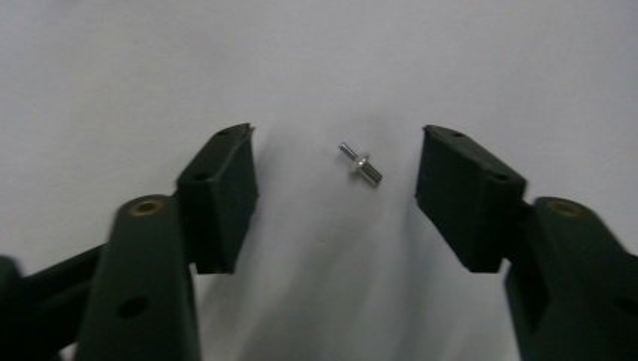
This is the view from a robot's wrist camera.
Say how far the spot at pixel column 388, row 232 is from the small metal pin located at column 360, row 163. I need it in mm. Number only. 27
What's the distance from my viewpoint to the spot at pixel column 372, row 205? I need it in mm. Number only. 118
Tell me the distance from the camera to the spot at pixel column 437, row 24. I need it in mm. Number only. 132
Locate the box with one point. Box not found.
